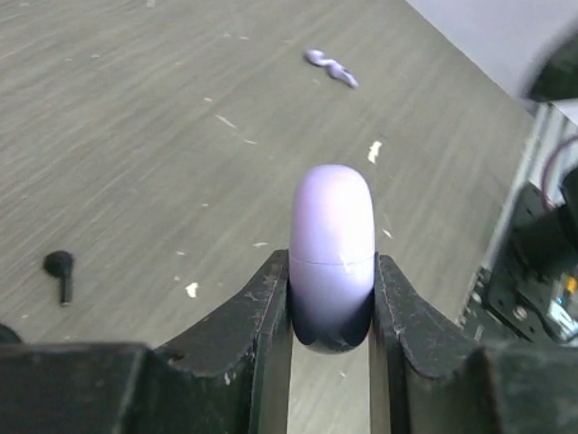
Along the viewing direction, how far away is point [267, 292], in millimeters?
109 mm
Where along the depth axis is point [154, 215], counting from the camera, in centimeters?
35.6 cm
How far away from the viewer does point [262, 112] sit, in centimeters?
44.6 cm
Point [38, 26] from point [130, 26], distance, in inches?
2.8 in
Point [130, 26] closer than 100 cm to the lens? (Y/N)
Y
